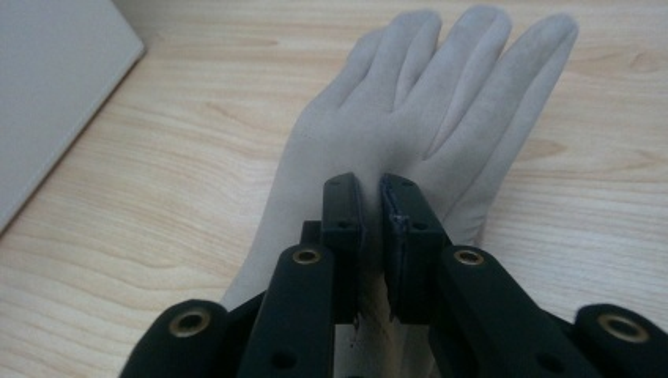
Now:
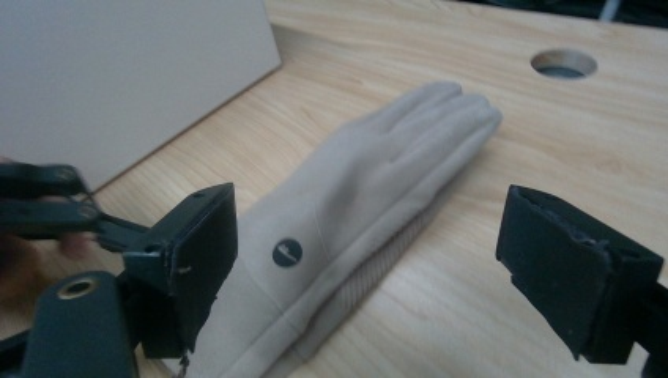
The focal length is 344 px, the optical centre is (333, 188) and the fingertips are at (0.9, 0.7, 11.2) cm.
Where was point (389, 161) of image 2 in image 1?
[421, 159]
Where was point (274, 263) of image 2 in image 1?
out of view
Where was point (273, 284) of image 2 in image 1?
out of view
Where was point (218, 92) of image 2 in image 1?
[60, 119]
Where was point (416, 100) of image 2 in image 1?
[402, 42]
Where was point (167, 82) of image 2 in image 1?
out of view
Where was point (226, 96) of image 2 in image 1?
[78, 122]
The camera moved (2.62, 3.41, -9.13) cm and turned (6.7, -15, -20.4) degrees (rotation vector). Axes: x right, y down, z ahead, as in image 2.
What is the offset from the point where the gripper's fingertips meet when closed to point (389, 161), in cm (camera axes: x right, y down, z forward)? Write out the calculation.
Same point in image 1: (421, 159)
Lens distortion: small
Corrected for the turn = (421, 159) rotated by (-6.7, 15, 20.4) degrees = (523, 251)
Disparity in x = 523 - 389 = 134 px
Pixels from centre = 523 - 333 = 190 px
Depth = (focal length * move right - pixels from centre * move ahead) / disparity = (344 * 2.62 - 190 * (-9.13)) / 134 = (901.28 - (-1734.7)) / 134 = 2635.98 / 134 = 19.7 cm
Right of the camera = (x - centre x) * depth / focal length = (389 - 333) * 19.7 / 344 = 3.2 cm
Down from the camera = (y - centre y) * depth / focal length = (161 - 188) * 19.7 / 344 = -1.5 cm
Offset = (right, down, depth) - fingertips = (3.2, -1.5, 19.7) - (0.9, 0.7, 11.2) = (2.3, -2.2, 8.5) cm
Is that point where the fingertips would close? no
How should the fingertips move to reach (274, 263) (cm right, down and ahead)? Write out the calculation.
Same point in image 1: out of view, so can't triangulate
Depth ≈ 16.6 cm
Right of the camera = (x - centre x) * depth / focal length = (274 - 333) * 16.6 / 344 = -2.8 cm
Down from the camera = (y - centre y) * depth / focal length = (263 - 188) * 16.6 / 344 = 3.6 cm
Offset = (right, down, depth) - fingertips = (-2.8, 3.6, 16.6) - (0.9, 0.7, 11.2) = (-3.7, 2.9, 5.4) cm
Is that point where the fingertips would close? no
